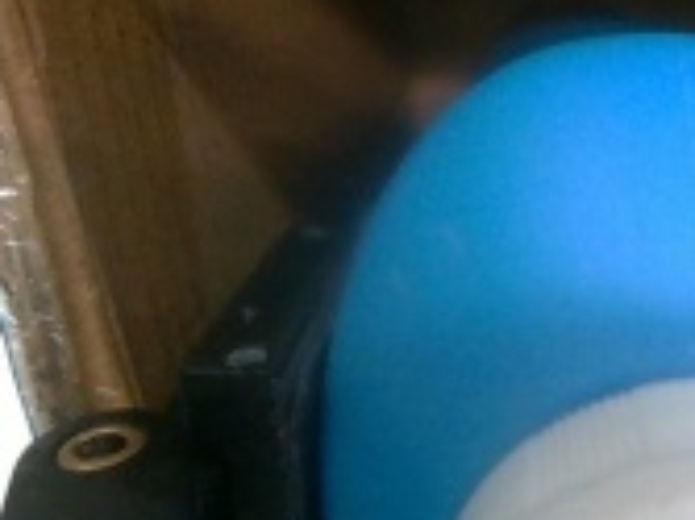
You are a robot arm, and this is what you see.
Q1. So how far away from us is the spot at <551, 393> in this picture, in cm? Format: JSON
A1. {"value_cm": 6.7}

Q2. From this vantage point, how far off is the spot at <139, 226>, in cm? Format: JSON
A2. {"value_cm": 9.3}

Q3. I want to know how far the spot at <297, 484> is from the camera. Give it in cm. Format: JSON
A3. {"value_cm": 7.6}

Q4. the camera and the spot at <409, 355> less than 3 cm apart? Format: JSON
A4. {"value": false}

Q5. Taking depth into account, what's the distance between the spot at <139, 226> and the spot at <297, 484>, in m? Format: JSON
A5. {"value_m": 0.031}

